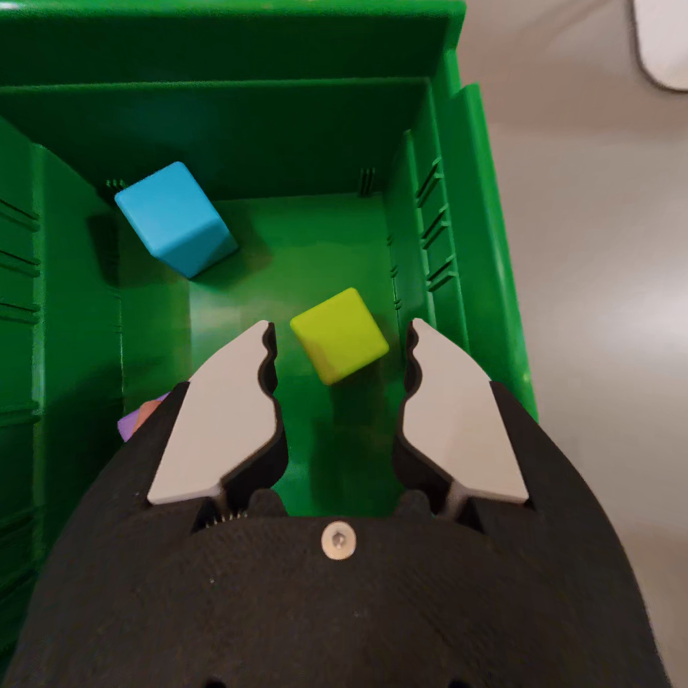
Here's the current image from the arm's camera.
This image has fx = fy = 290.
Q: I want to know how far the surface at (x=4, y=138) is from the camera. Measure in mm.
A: 130 millimetres
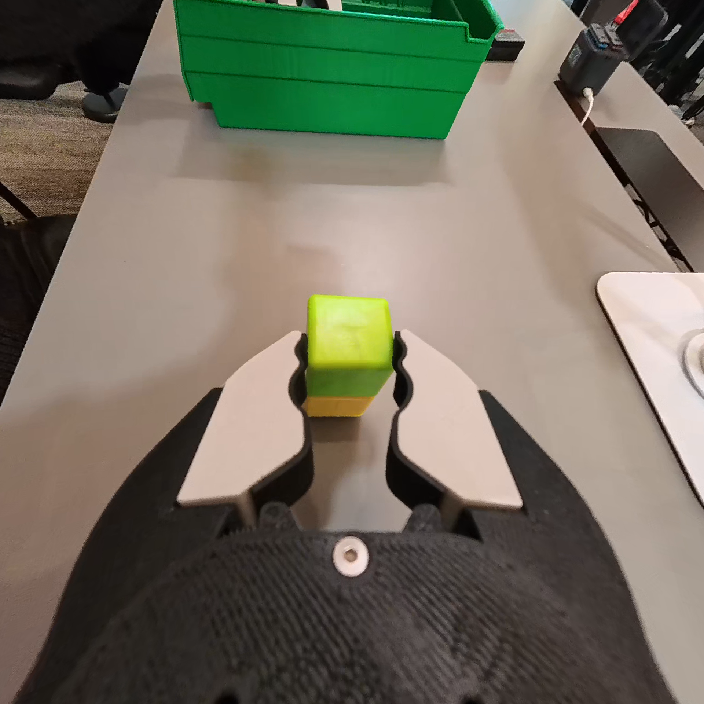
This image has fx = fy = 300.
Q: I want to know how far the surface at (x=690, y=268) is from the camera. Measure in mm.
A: 313 millimetres
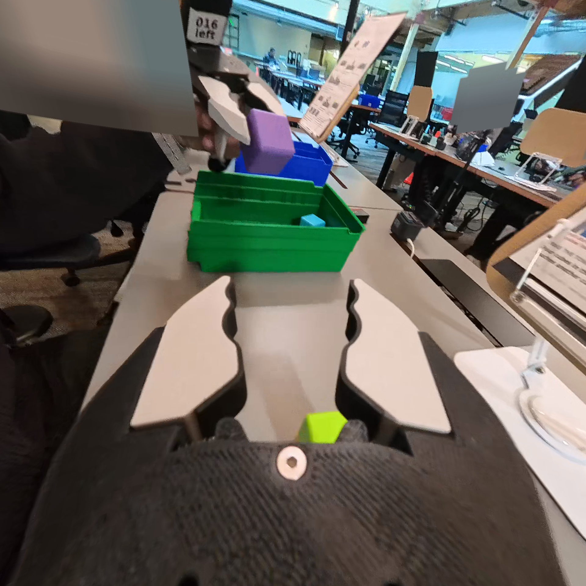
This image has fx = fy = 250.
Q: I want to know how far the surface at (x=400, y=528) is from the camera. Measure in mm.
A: 42 millimetres
